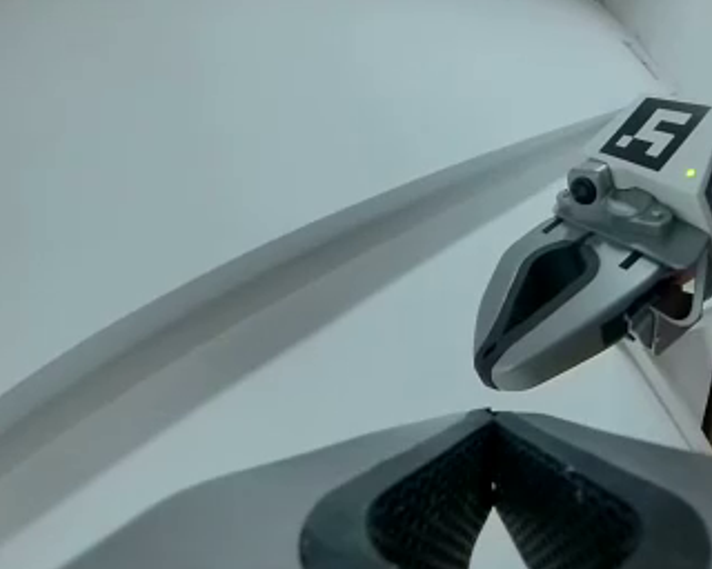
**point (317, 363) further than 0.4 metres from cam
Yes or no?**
Yes

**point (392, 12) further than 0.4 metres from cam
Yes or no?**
Yes

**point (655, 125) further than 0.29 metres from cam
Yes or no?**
No

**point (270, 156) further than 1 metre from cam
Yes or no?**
No

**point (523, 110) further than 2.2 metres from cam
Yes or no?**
No

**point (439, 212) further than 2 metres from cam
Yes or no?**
No

